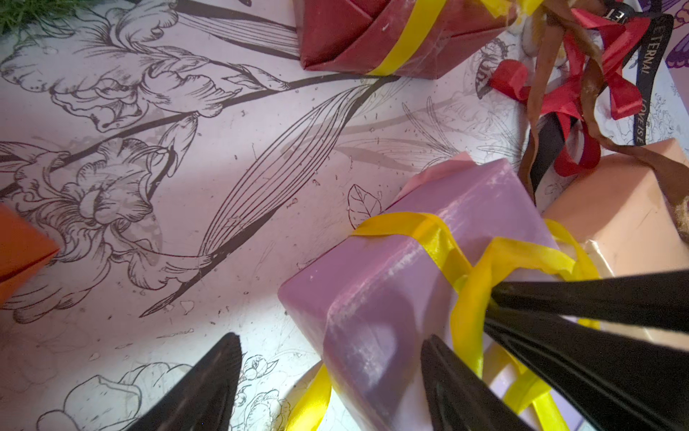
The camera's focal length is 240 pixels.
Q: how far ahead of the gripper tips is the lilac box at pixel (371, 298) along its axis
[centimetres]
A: 0.9
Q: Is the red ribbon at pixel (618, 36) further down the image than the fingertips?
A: No.
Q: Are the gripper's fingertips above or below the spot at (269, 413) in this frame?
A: Above.
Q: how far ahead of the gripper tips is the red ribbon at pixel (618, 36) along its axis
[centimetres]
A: 26.5
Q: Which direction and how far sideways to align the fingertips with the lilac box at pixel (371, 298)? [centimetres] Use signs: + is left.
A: -1.6
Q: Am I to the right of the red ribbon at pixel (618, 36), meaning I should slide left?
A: No.
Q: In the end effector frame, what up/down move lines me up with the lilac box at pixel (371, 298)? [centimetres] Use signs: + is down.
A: -1.5
